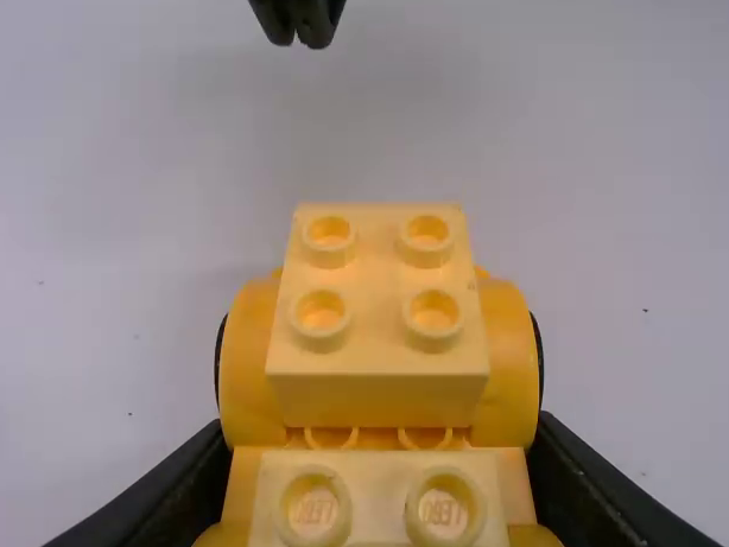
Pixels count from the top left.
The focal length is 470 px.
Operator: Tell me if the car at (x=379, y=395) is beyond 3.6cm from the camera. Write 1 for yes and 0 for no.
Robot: 1
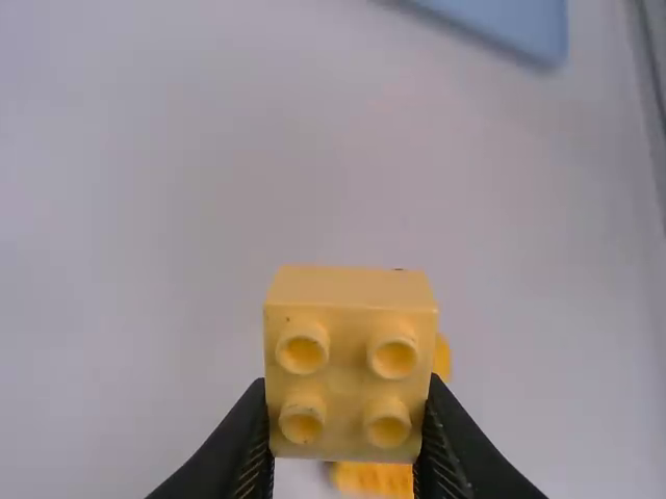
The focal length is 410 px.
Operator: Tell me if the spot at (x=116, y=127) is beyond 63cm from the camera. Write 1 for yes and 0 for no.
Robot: 0
